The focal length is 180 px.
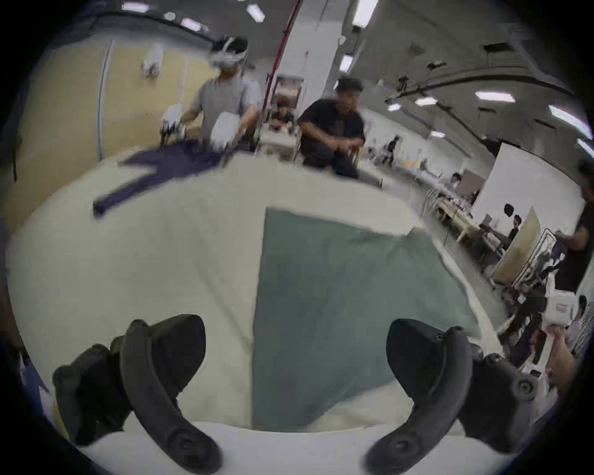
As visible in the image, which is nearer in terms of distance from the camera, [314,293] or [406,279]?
[314,293]

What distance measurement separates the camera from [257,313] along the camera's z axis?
26.1 cm

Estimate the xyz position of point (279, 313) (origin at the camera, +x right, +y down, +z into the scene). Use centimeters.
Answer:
(-2.8, 12.4, 27.1)

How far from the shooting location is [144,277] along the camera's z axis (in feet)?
0.795

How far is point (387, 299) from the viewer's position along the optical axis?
1.135 feet

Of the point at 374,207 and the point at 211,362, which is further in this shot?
the point at 374,207

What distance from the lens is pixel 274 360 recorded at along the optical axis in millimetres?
211

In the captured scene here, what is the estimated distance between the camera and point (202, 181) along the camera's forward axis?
588mm

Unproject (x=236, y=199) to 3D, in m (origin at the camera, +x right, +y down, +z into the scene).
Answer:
(-0.194, -0.123, 0.533)

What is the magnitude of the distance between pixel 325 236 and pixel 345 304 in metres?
0.216

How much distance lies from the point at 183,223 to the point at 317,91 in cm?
402.7

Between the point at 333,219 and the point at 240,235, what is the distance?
314 mm

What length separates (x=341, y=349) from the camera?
0.797 feet

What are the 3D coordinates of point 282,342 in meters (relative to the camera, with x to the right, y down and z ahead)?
(-0.022, 0.158, 0.235)

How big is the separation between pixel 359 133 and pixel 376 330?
1466 millimetres

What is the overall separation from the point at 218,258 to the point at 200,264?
4.1 cm

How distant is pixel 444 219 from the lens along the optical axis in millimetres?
3153

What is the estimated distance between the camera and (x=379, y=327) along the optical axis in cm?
28.7

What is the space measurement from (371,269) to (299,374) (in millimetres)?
303

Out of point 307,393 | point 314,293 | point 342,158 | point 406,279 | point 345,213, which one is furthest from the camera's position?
point 342,158

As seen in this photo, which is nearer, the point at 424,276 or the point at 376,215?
the point at 424,276

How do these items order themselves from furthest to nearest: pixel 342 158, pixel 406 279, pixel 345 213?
1. pixel 342 158
2. pixel 345 213
3. pixel 406 279

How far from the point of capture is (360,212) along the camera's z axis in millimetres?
691
